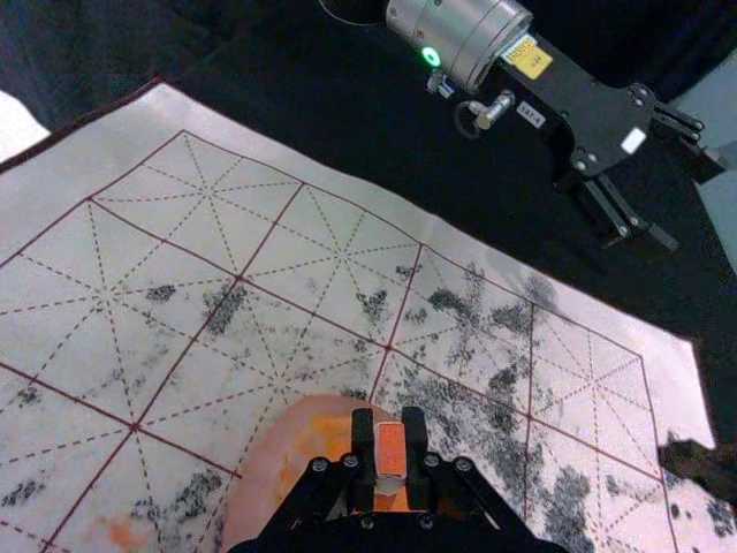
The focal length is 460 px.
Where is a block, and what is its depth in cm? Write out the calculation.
Location: (392, 448)
Edges: (390, 422), (392, 494)
Apparent span = √((392 - 390)² + (494 - 422)²) = 72 px
Actual span ≈ 2.4 cm
Depth = focal length × actual span / apparent span = 460 × 2.4 / 72 = 15.3 cm
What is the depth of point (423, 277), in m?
0.321
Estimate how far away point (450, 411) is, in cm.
26.4
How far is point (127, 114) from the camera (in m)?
0.320
